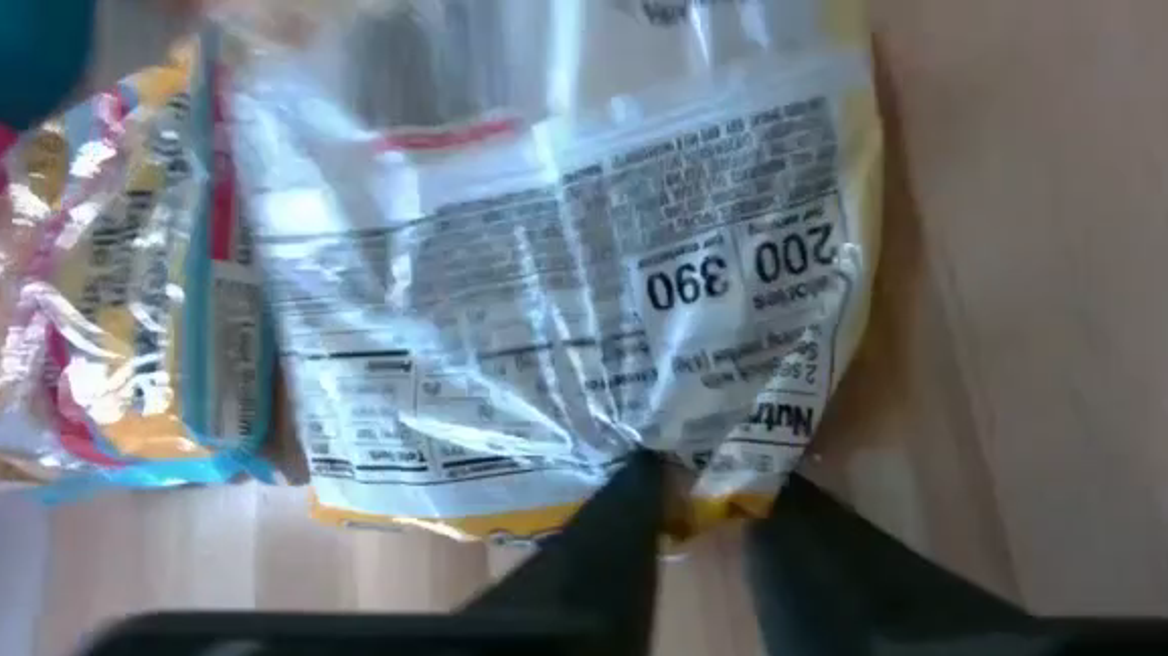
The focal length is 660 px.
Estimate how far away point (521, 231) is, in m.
0.102
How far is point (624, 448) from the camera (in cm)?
9.2
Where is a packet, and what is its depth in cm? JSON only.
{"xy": [132, 377], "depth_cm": 17.1}
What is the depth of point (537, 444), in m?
0.098
